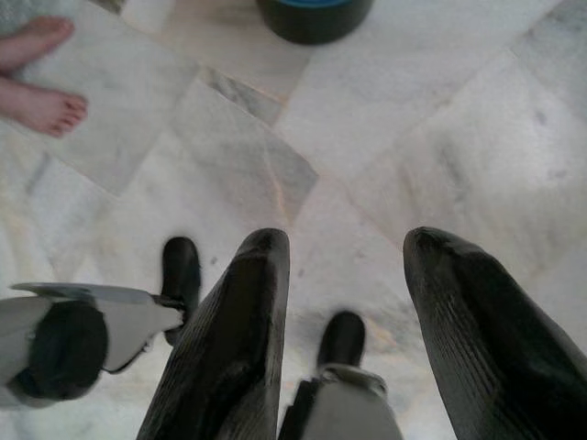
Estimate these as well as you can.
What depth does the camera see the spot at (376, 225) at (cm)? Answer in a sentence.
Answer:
The spot at (376, 225) sits about 62.7 cm away.
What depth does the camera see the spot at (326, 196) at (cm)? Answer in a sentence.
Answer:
The spot at (326, 196) sits about 64.2 cm away.
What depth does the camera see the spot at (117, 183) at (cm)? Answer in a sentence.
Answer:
The spot at (117, 183) sits about 70.4 cm away.
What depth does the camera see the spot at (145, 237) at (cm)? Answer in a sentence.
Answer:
The spot at (145, 237) sits about 69.0 cm away.
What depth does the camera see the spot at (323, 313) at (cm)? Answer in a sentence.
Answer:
The spot at (323, 313) sits about 62.9 cm away.
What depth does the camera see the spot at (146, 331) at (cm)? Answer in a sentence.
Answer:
The spot at (146, 331) sits about 46.4 cm away.
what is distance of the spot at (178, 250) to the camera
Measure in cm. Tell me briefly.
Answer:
65.0 cm, roughly.
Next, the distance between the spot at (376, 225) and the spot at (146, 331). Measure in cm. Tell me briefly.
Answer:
roughly 38.6 cm
